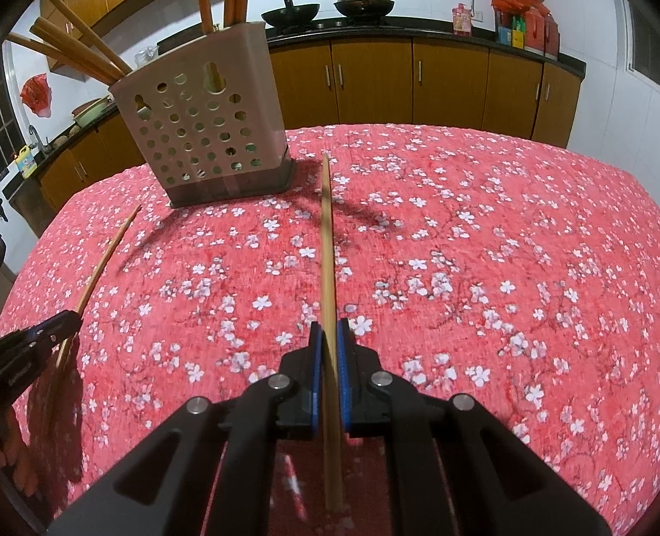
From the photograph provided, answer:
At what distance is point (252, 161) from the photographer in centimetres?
19.7

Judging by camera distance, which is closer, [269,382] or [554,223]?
[269,382]

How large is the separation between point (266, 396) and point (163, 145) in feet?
0.718

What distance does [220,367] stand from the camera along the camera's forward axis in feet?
0.412

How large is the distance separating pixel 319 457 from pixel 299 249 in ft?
0.408

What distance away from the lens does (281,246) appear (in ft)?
0.580

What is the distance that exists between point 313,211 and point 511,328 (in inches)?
6.18

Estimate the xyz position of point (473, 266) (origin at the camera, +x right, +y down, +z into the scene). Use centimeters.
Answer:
(9.0, -0.1, 14.8)

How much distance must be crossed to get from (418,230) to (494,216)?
0.228ft

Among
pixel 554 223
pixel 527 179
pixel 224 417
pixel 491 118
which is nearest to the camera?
pixel 224 417

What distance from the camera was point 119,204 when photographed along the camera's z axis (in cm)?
26.6

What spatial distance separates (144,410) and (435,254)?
0.202 m

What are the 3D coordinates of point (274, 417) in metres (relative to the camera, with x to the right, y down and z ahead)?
(-0.015, 0.041, 0.063)

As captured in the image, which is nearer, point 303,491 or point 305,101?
point 303,491

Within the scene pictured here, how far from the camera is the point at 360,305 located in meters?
0.142

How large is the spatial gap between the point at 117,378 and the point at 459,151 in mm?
365

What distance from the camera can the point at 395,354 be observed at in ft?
0.398

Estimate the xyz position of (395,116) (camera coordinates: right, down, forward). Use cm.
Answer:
(33.7, -77.2, 116.2)

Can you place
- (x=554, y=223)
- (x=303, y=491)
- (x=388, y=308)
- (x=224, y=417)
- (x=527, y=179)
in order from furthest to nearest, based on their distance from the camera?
(x=527, y=179)
(x=554, y=223)
(x=388, y=308)
(x=303, y=491)
(x=224, y=417)

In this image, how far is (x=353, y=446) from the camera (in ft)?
0.315

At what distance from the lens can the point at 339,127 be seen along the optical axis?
29.7cm

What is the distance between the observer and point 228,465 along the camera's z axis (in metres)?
0.043

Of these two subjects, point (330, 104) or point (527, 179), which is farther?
point (330, 104)
